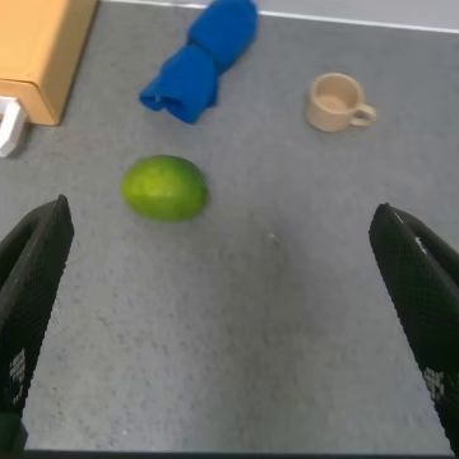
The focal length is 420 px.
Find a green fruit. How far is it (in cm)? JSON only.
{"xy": [162, 184], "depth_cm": 38.6}
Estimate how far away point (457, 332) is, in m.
0.084
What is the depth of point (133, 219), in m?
0.436
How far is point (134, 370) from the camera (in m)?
0.382
